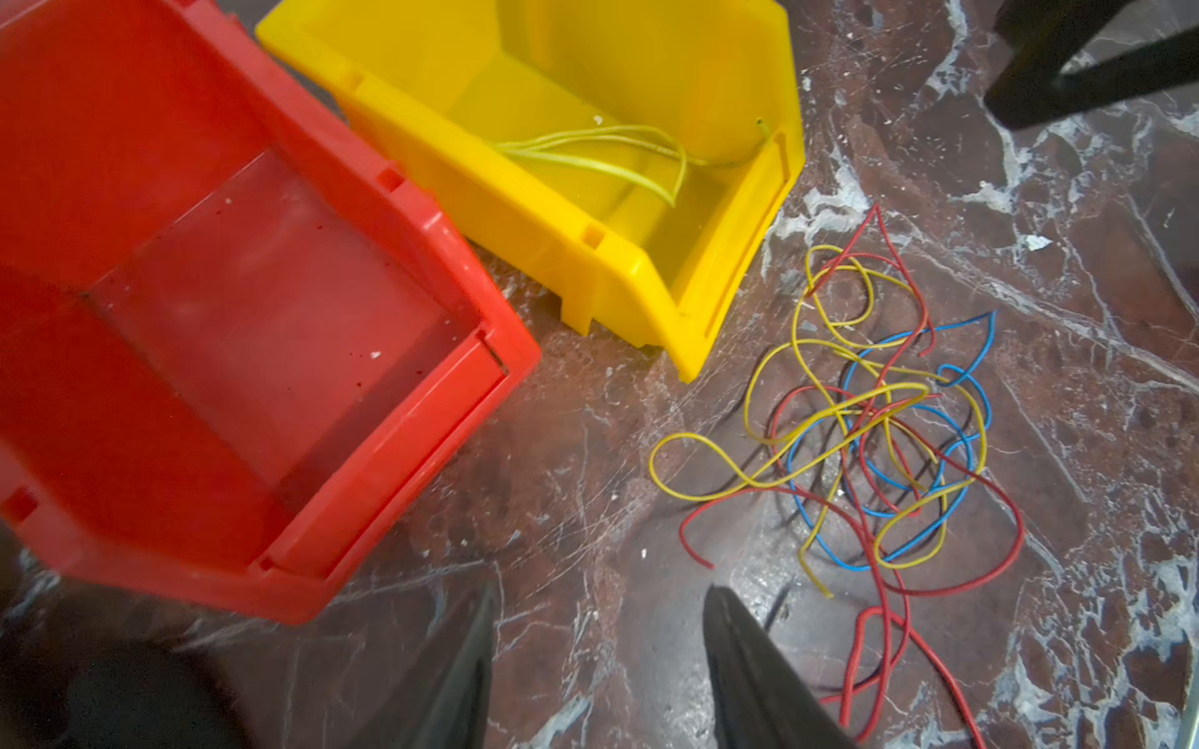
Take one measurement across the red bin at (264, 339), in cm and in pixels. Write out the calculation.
Actual size ~ 16.1 cm
Opposite edges: (269, 59), (269, 617)
Size in pixels = 617 - 59 = 558 px
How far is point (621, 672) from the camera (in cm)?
17.2
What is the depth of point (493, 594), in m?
0.17
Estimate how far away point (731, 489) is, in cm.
19.0
